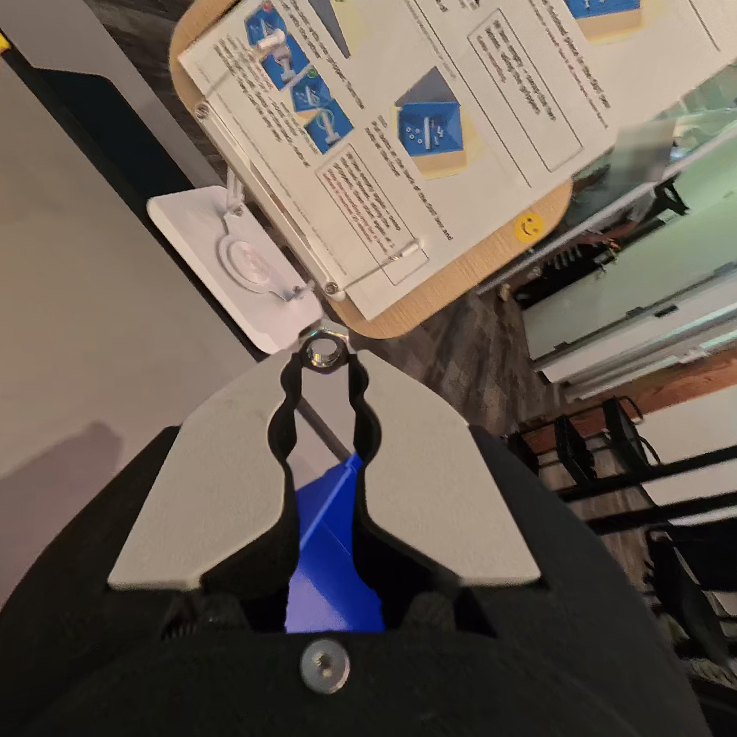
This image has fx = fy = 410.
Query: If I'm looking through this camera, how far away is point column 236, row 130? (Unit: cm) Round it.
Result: About 37 centimeters from the camera.
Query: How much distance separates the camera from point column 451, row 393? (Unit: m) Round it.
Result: Looks like 2.56 meters.
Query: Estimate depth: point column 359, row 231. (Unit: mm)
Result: Roughly 389 millimeters from the viewpoint.
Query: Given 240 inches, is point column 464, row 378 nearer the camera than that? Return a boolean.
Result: true
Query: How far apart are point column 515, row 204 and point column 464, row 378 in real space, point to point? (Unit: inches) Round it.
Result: Roughly 98 inches.
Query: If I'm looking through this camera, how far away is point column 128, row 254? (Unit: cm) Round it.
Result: Close to 40 centimeters.
